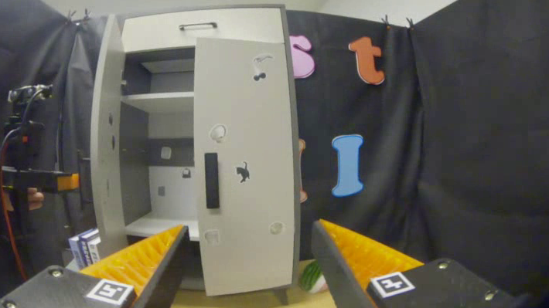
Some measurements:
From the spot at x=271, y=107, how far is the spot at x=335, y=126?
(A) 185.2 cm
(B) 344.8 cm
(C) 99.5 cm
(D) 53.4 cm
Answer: D
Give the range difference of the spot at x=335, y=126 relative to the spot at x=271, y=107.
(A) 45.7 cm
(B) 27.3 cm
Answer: A
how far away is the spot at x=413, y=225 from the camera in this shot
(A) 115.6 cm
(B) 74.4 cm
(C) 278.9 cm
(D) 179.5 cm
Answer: A
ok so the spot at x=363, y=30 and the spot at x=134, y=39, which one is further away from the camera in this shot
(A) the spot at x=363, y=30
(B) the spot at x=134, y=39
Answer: A
